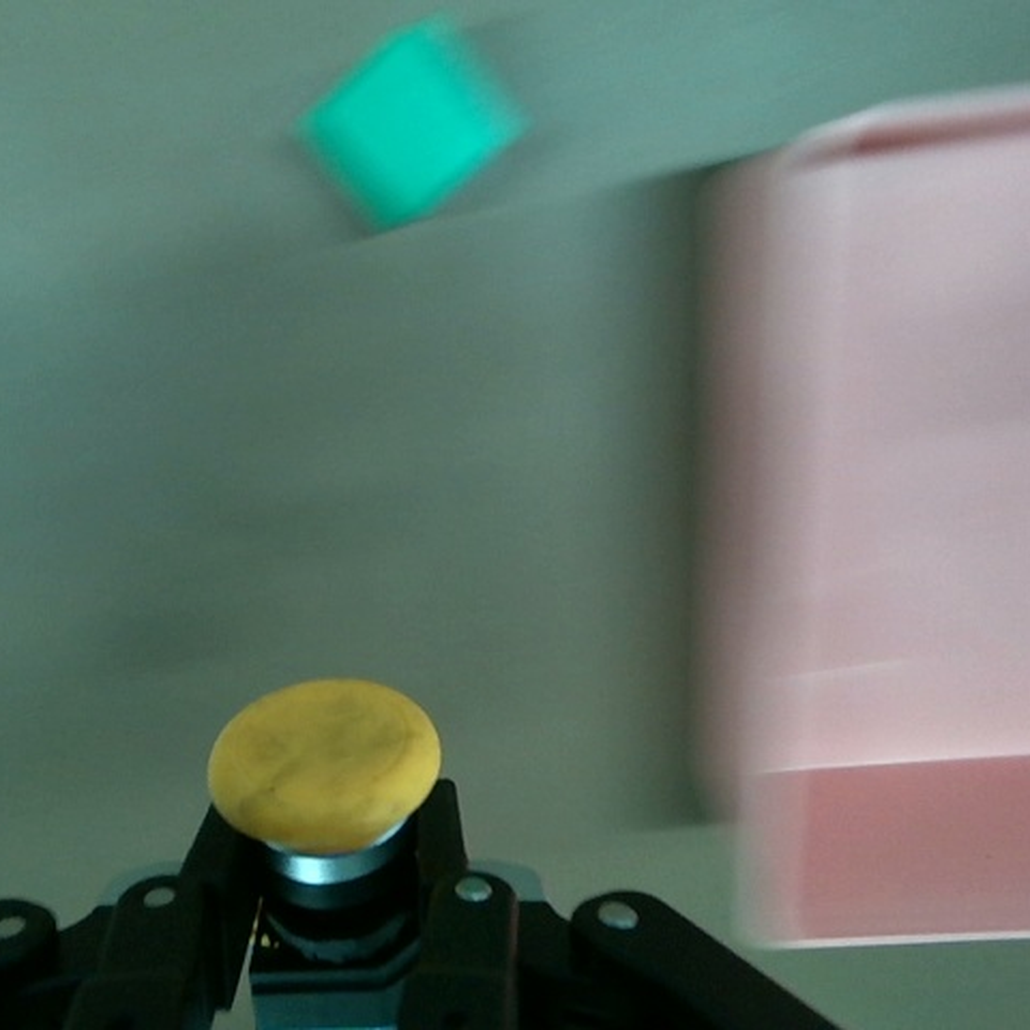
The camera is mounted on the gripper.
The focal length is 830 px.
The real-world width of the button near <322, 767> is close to 0.04 meters.
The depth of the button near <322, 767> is 0.15 meters.
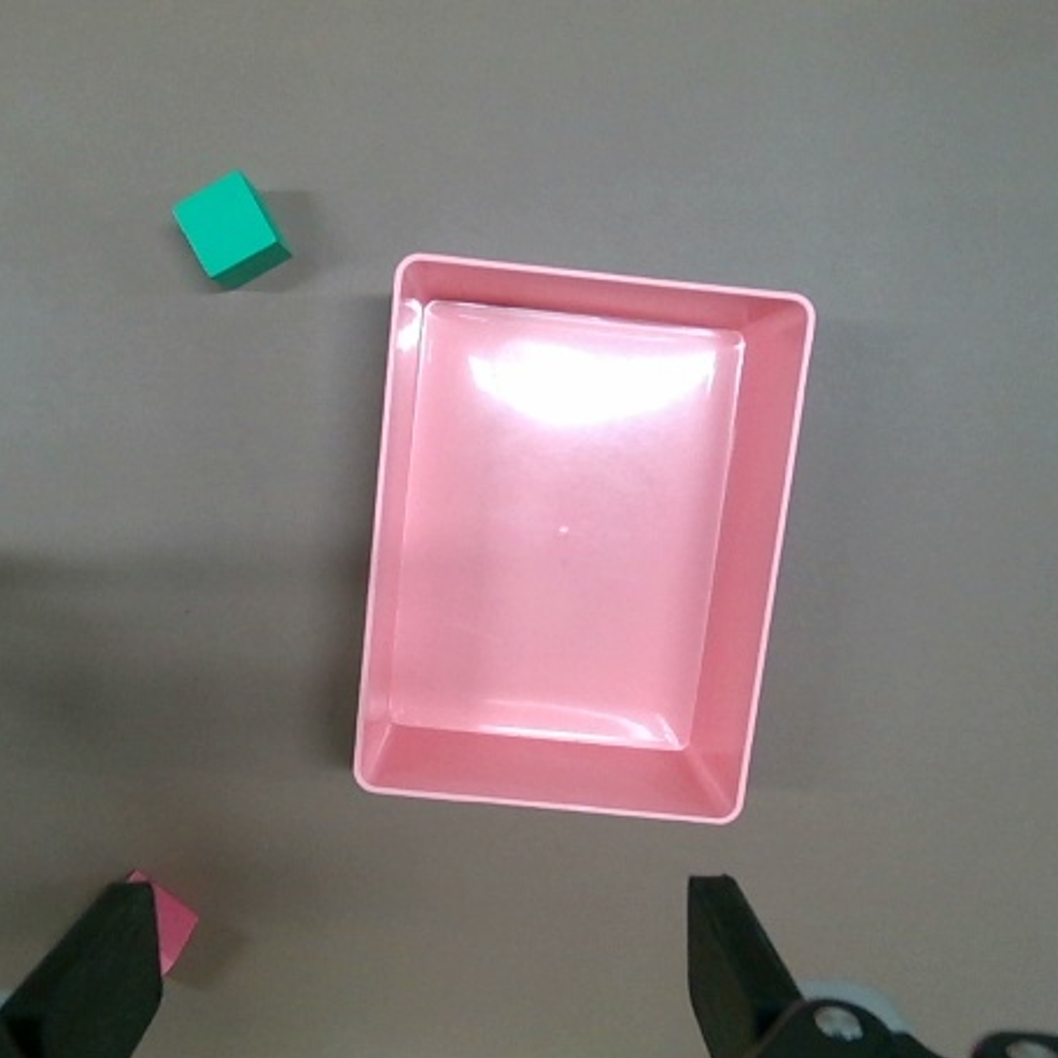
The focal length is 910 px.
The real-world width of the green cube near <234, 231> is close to 0.05 meters.
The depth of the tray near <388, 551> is 0.58 meters.
